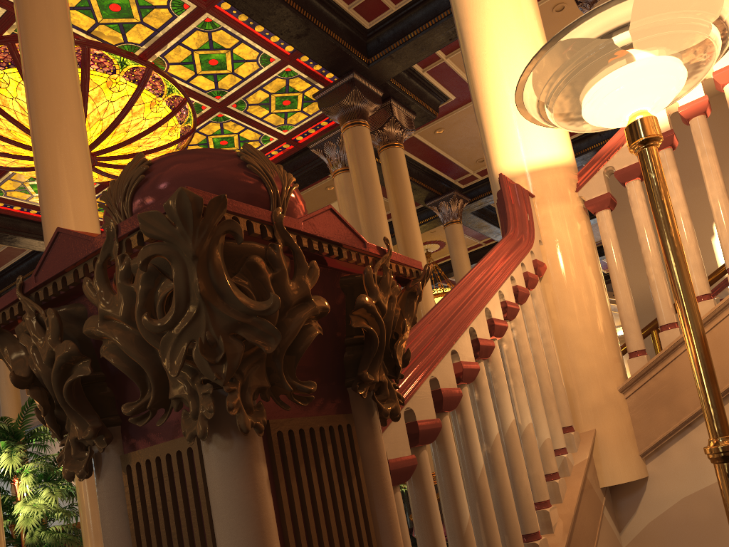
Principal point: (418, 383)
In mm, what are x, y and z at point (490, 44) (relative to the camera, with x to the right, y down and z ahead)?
(287, -1348, 2460)

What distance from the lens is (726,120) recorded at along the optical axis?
1092 centimetres

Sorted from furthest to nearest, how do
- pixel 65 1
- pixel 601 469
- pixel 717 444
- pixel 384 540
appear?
pixel 65 1
pixel 601 469
pixel 717 444
pixel 384 540

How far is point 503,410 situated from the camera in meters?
1.75

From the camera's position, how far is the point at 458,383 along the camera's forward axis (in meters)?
1.53

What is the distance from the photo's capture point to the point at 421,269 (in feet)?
3.36

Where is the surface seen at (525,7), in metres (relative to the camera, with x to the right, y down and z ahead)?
(0.43, -1.50, 2.47)

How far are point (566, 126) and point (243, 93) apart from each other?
739cm

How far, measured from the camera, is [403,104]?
8.50m

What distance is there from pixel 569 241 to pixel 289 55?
6525 millimetres

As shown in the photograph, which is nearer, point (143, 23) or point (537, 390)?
point (537, 390)

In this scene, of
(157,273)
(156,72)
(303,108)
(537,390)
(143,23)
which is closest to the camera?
(157,273)

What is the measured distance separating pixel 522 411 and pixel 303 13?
634 cm

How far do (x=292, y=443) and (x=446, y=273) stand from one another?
16591mm

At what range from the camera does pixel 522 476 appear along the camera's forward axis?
5.68 feet

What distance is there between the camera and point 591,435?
222cm

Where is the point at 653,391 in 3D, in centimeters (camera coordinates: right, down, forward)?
(88, 3, 225)

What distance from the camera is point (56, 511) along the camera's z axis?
4.16 m

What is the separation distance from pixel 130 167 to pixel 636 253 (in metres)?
12.0

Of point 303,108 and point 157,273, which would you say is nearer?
point 157,273

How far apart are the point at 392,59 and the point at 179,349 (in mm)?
7868

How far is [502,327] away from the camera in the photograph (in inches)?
70.6

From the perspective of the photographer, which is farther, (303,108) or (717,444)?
(303,108)
